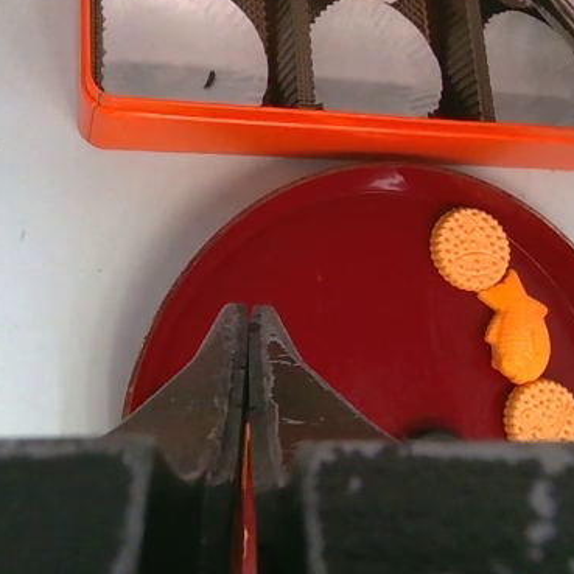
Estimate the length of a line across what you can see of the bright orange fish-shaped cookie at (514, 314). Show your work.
Physical span: about 6.2 cm
Opposite edges: (507, 274), (527, 383)
Span in pixels = sqrt((527 - 507)^2 + (383 - 274)^2) = 111 px
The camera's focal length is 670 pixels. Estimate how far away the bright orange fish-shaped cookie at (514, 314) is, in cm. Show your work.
Depth = focal length * physical span / span in pixels = 670 * 6.2 / 111 = 37.4 cm
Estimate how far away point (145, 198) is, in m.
0.34
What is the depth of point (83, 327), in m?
0.32
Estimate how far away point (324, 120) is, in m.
0.32
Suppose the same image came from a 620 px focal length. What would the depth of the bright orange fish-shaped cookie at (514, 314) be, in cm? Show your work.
Depth = focal length * physical span / span in pixels = 620 * 6.2 / 111 = 34.6 cm
